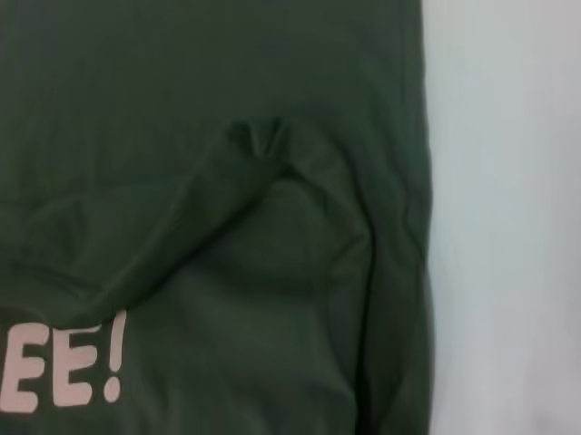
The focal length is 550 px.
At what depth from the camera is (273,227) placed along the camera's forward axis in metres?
0.307

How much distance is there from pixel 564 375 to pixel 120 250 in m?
0.252

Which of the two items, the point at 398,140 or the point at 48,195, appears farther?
the point at 48,195

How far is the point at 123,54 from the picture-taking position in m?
0.398

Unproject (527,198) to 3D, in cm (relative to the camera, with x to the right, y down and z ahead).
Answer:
(11.0, -1.0, 26.2)

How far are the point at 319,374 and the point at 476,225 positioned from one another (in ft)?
0.345

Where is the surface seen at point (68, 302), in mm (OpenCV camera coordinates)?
(-142, 52, 346)

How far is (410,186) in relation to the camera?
0.285 metres

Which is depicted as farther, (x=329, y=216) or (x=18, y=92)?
(x=18, y=92)

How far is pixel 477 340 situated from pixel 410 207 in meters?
0.072

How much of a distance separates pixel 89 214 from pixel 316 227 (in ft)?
0.525

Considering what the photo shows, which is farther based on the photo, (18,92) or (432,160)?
(18,92)

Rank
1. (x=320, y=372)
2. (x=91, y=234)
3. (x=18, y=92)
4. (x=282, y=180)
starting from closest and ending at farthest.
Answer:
1. (x=320, y=372)
2. (x=282, y=180)
3. (x=91, y=234)
4. (x=18, y=92)

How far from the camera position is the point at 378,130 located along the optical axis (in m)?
0.298

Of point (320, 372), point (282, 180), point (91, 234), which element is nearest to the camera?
point (320, 372)

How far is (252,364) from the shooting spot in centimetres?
28.6

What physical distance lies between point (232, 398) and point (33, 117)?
268mm

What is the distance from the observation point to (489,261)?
260mm

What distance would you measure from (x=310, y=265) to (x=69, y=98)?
236 mm

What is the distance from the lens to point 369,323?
0.862ft

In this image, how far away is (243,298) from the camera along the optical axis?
0.985 ft

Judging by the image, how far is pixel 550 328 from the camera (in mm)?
242

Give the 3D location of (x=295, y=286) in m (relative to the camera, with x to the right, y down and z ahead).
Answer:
(0.000, 0.036, 0.291)
